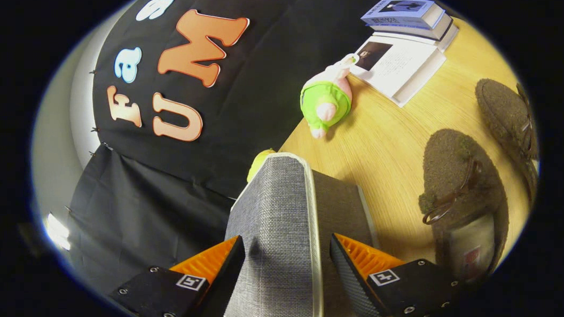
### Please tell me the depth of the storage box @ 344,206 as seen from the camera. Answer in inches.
8.2 in.

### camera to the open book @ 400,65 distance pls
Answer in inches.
8.5 in.

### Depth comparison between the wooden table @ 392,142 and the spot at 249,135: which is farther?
The spot at 249,135.

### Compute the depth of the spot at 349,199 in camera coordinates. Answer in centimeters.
22.7 cm.

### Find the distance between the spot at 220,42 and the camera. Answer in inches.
19.0 in.

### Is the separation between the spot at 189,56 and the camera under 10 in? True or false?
False.

